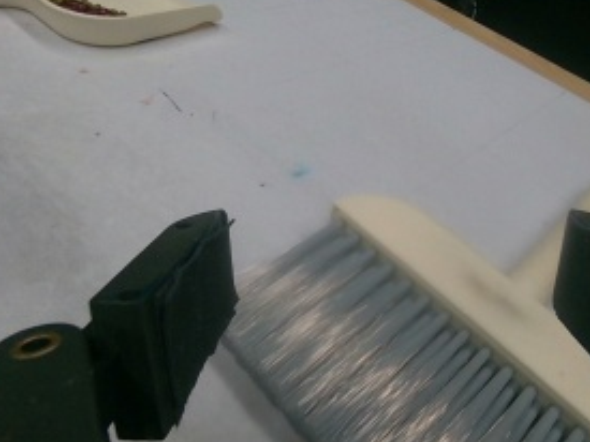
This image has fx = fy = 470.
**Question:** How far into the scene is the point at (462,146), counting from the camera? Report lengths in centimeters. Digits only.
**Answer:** 28.4

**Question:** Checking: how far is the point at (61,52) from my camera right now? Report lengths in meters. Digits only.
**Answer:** 0.289

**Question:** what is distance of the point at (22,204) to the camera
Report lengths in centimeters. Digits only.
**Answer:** 20.5

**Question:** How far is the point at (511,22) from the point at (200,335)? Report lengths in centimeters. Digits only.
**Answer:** 204.0

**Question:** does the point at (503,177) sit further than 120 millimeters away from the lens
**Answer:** yes

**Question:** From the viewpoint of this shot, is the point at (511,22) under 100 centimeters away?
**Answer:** no

